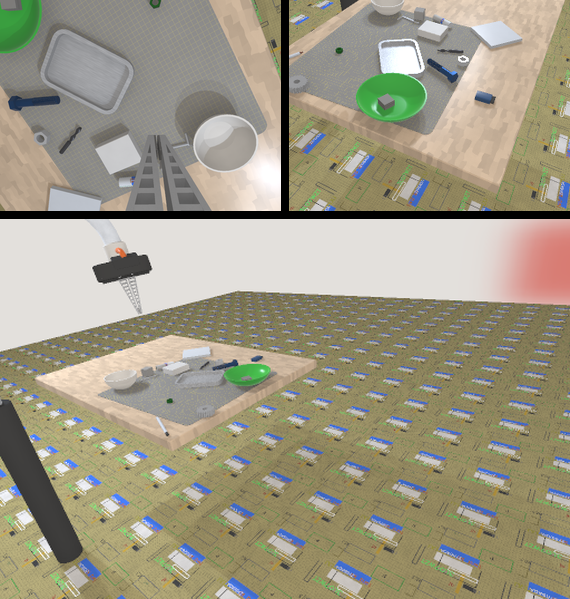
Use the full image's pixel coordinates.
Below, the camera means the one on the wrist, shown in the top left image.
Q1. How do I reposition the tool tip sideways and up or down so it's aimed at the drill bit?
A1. Move 14.7 cm left and 14.9 cm down.

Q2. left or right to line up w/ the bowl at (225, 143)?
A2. It's right for the bowl at (225, 143).

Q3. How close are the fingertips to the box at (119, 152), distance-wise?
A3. 25.8 cm away.

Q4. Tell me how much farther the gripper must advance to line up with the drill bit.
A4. Around 22.4 cm forward.

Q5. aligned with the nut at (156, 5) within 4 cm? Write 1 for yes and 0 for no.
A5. 0

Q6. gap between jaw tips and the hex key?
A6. Around 26.1 cm to the hex key.

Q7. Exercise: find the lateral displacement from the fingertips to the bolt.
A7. Maybe 22.8 cm left.

